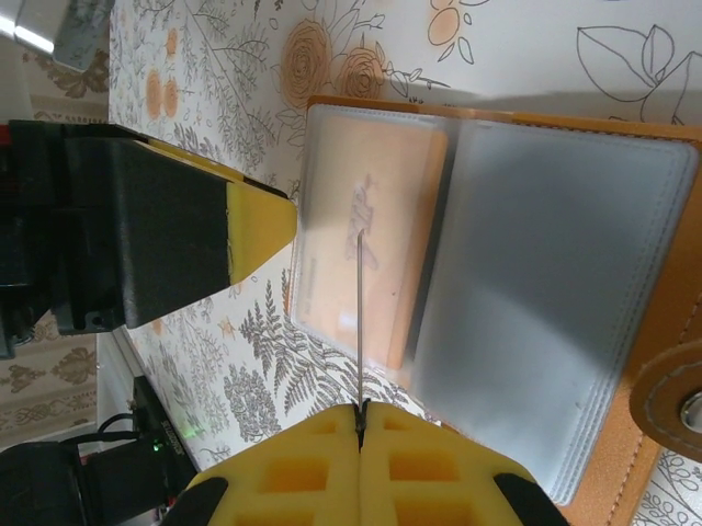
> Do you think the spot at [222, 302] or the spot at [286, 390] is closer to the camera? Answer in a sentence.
The spot at [286, 390] is the nearer one.
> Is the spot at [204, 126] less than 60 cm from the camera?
yep
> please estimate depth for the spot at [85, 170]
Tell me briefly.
Depth: 12.6 cm.
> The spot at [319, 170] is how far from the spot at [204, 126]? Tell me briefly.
approx 15.5 cm
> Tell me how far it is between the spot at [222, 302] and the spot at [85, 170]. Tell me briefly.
Approximately 17.5 cm.
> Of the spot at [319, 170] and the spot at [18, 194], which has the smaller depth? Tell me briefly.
Closer: the spot at [18, 194]
